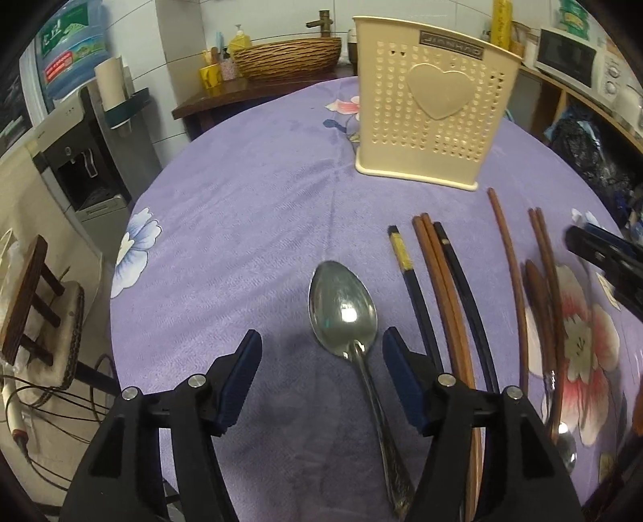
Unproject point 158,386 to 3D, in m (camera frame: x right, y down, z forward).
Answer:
(-0.103, 0.074, 0.117)

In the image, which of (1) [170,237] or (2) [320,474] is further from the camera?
(1) [170,237]

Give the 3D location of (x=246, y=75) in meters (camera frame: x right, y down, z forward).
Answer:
(-0.257, -0.662, 0.616)

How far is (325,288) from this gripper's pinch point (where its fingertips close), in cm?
2.5

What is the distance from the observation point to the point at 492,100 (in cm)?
13.1

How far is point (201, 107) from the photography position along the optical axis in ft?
1.95

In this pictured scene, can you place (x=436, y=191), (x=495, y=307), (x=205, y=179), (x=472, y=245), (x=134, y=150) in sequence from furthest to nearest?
(x=134, y=150) > (x=205, y=179) > (x=436, y=191) > (x=472, y=245) > (x=495, y=307)

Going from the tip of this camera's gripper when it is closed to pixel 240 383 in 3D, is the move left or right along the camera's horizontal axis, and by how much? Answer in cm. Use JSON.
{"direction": "left", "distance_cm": 3.1}

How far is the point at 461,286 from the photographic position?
0.15 m

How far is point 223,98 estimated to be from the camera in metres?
0.59

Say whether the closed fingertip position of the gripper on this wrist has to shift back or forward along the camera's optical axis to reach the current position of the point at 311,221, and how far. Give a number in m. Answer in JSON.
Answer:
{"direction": "forward", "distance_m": 0.060}

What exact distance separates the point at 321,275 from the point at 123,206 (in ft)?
2.75

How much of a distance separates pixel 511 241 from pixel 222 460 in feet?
0.87

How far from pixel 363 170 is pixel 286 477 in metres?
0.25

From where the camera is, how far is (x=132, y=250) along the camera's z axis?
0.606ft

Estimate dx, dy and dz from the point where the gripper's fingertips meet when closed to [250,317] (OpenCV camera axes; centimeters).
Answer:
(-4.3, -0.5, 1.4)

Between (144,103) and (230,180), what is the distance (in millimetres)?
707

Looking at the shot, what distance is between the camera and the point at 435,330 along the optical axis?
136mm

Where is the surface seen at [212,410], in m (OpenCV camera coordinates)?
(-0.035, 0.045, 0.064)

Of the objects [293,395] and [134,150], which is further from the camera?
[134,150]

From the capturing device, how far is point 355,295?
0.14m

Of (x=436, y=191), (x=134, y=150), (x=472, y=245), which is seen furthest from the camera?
(x=134, y=150)

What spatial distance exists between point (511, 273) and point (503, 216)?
0.221ft

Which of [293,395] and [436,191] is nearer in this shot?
[293,395]

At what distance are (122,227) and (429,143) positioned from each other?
954 mm

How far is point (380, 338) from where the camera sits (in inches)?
5.33

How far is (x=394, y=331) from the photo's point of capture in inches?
4.28
